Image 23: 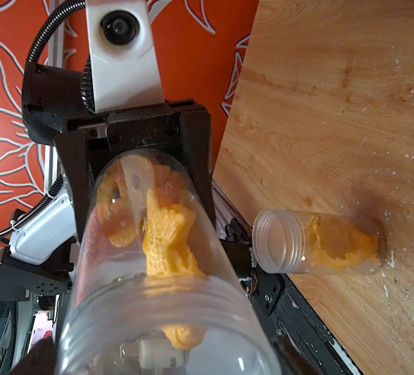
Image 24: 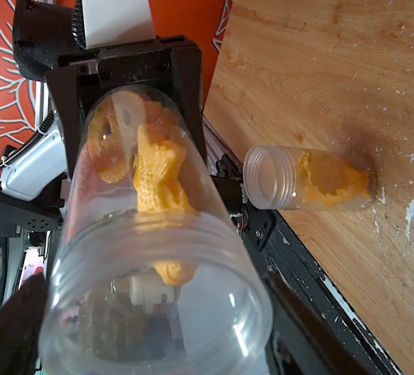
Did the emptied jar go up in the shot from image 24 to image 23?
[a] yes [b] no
[b]
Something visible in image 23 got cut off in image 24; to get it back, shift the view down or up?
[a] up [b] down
[a]
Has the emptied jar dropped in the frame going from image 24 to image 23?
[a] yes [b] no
[a]
